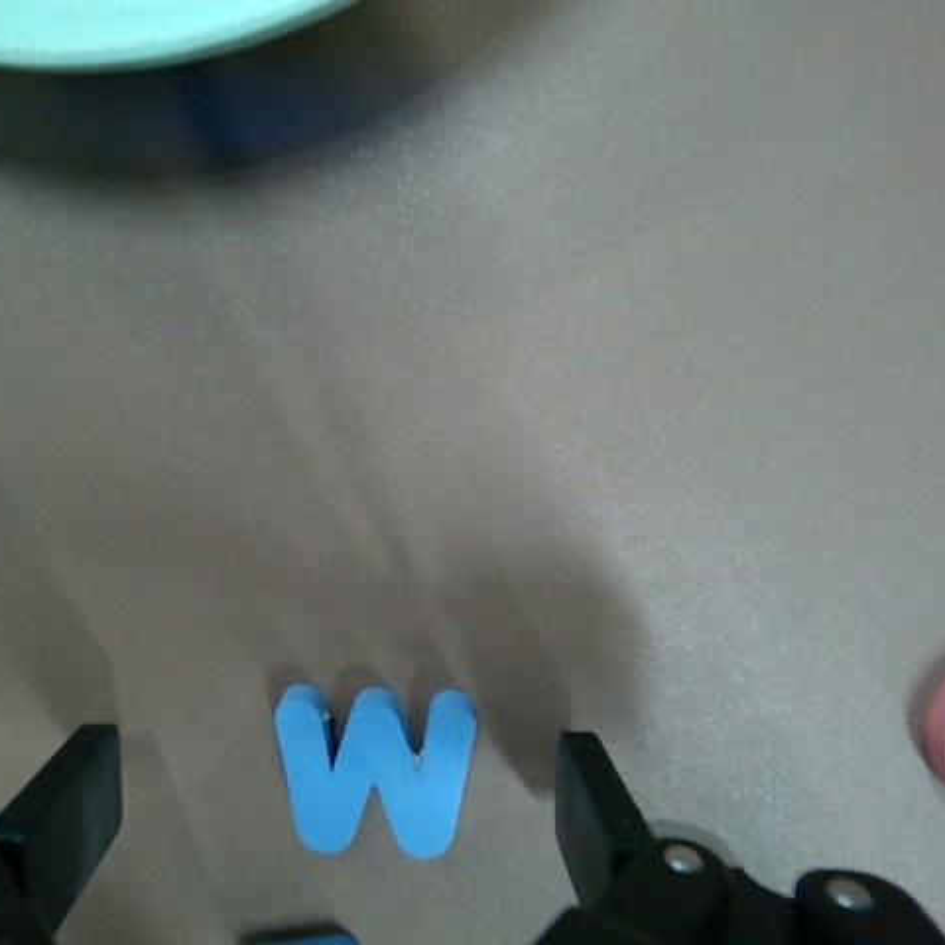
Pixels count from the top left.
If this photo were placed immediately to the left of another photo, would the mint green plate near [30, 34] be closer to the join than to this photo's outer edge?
no
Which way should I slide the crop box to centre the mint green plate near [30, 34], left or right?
left
